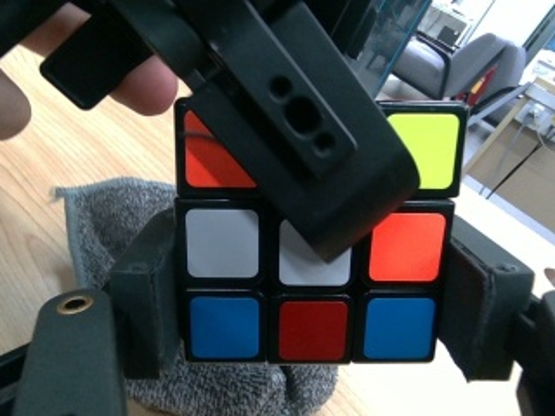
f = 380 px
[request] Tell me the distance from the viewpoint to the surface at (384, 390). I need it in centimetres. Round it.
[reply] About 21 cm.
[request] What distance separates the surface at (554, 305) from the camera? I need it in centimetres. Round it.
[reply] About 6 cm.
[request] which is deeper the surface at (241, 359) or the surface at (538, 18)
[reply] The surface at (538, 18).
